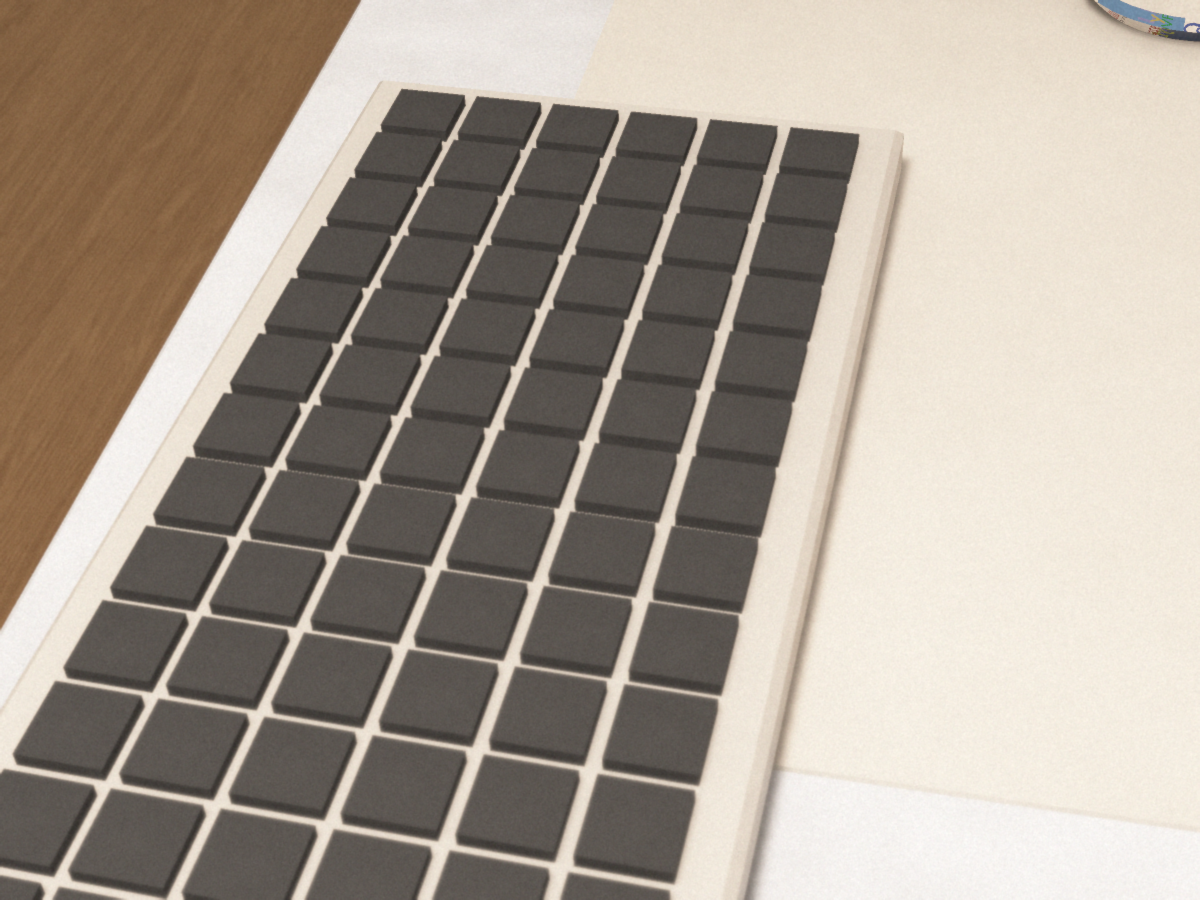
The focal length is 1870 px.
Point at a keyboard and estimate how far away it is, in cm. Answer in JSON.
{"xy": [472, 525], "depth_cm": 34.1}
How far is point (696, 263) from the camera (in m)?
0.40
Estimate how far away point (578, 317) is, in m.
0.38
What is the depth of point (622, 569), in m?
0.33
